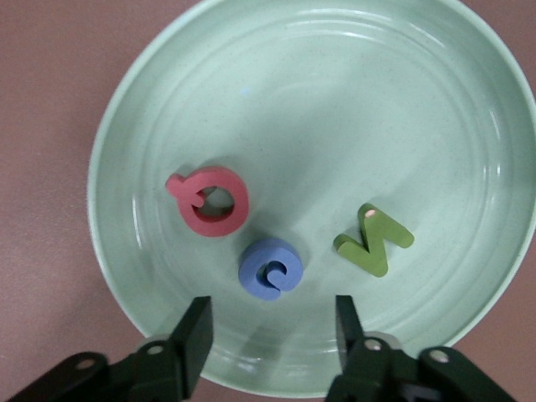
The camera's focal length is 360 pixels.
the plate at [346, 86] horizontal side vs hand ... right
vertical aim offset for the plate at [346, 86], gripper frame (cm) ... up by 10.2
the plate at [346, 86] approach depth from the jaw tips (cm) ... 0.6
